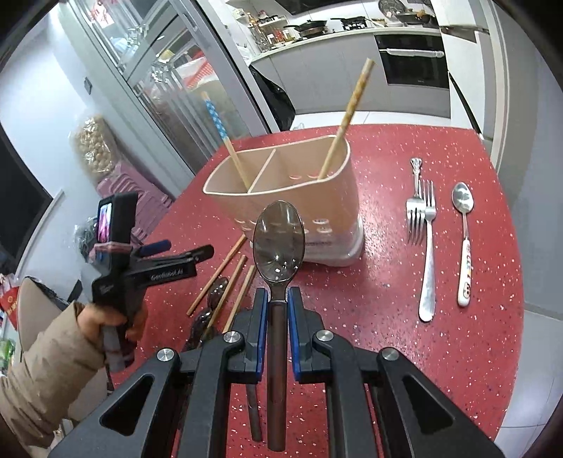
Which is the more faraway one, point (253, 327) or point (446, 351)?
point (446, 351)
Which lies at a shorter distance from the camera: point (245, 74) or point (260, 340)?
point (260, 340)
depth of point (128, 361)
(Unit: cm) Round it.
~19 cm
For this photo, is point (303, 68) or point (215, 259) closer to the camera?
point (215, 259)
